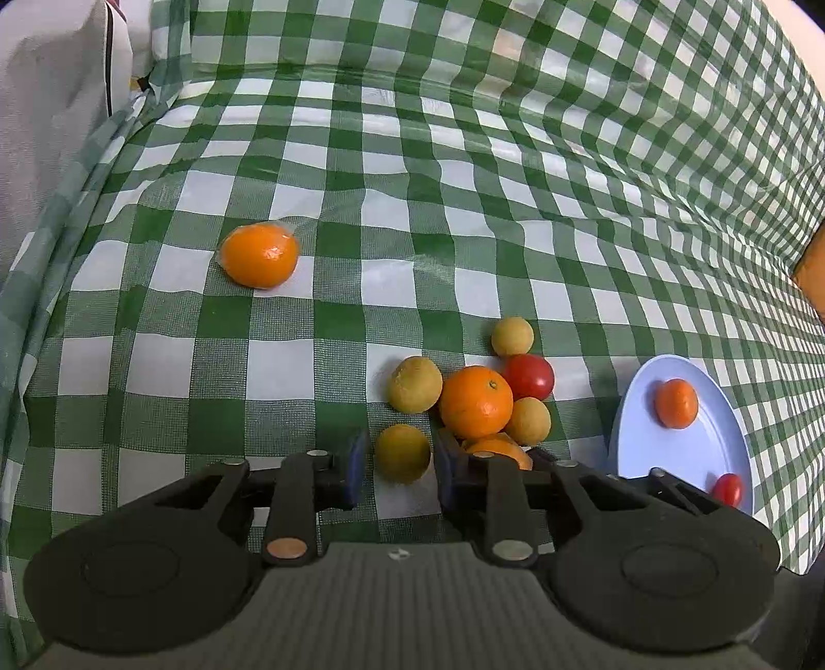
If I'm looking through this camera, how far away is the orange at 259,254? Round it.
18 cm
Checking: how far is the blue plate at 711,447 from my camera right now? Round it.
24 cm
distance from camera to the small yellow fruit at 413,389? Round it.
18 cm
